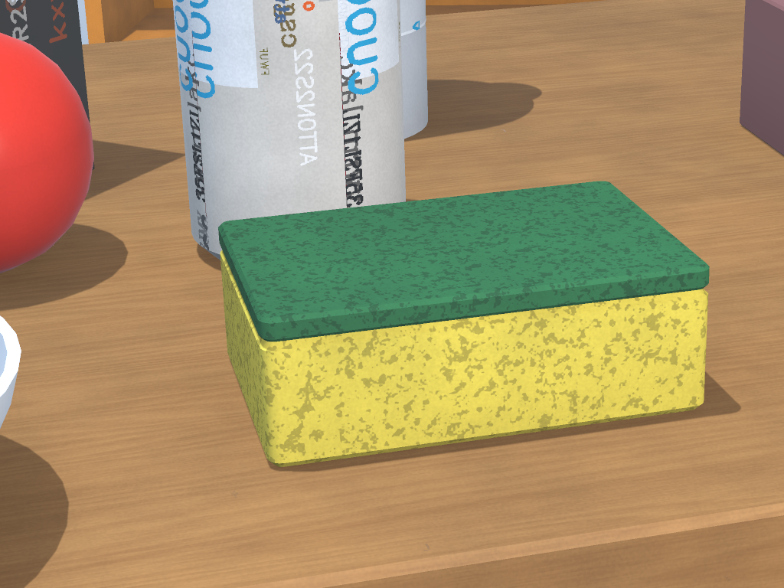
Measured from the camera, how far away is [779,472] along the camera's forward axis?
38.1 centimetres

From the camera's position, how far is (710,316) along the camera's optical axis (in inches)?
18.39

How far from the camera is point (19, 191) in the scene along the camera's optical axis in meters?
0.48

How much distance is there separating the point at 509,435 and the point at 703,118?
28.5cm

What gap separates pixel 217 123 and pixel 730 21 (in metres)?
0.39

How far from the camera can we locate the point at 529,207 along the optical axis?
44.1 centimetres

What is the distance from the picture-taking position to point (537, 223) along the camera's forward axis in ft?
1.41

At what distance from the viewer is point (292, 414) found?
0.39 meters

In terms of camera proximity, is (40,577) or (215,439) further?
(215,439)

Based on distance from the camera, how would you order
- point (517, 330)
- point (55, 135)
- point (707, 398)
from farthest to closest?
point (55, 135)
point (707, 398)
point (517, 330)

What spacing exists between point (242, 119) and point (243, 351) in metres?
0.10

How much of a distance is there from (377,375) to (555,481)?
48 mm

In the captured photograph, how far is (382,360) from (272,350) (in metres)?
0.03

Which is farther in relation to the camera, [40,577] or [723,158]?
[723,158]

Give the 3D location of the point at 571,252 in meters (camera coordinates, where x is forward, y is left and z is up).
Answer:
(0.409, -0.044, 0.010)

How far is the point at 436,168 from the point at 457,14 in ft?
0.84

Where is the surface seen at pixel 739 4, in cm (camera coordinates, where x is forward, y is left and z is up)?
(83.8, -17.5, 14.6)

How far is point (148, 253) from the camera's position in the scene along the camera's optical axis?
1.737 ft

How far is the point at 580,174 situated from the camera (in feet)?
1.94

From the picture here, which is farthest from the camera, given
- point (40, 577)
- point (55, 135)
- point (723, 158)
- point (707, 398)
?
point (723, 158)

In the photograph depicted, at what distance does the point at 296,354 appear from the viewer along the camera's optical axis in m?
0.38

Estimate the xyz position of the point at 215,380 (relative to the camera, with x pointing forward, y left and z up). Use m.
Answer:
(0.438, 0.046, -0.023)

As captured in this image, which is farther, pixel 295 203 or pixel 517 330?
pixel 295 203
